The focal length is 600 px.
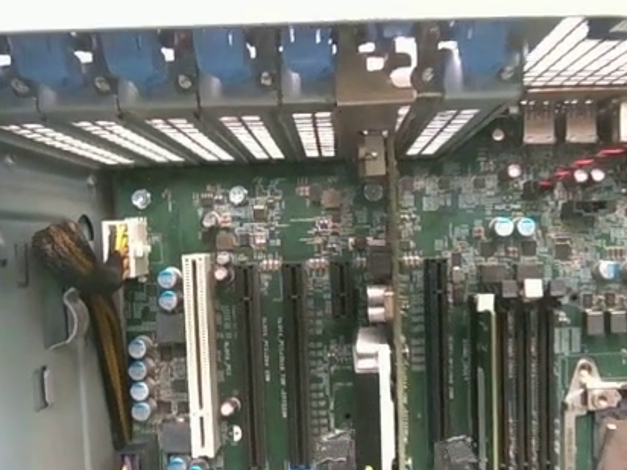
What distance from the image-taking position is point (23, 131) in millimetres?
180

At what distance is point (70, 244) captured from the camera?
0.646 feet

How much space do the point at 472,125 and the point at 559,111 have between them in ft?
0.26

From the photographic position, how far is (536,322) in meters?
0.25

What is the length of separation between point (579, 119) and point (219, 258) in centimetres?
15.9

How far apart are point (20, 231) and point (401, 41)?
134 millimetres

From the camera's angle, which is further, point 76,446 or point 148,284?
point 148,284

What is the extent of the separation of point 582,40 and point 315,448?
19.2cm

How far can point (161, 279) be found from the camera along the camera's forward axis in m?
0.26

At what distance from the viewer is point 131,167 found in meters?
0.26

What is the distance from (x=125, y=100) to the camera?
0.15 m

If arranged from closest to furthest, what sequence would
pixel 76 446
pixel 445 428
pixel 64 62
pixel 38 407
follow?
pixel 64 62 < pixel 38 407 < pixel 76 446 < pixel 445 428

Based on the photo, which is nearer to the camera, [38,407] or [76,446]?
[38,407]

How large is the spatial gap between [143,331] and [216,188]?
70mm

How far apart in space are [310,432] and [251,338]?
0.05 meters

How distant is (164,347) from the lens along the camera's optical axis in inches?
10.33

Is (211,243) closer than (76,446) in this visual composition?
No

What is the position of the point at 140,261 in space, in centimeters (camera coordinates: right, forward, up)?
(-7.0, 25.0, -1.1)

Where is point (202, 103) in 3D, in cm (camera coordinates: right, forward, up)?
(-2.7, 15.5, 3.3)

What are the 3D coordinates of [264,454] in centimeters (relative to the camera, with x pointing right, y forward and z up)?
(-2.1, 25.9, -9.7)

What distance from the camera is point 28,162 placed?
0.677 ft

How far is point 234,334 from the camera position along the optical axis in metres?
0.26

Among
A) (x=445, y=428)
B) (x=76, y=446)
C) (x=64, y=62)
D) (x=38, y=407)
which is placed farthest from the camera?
(x=445, y=428)
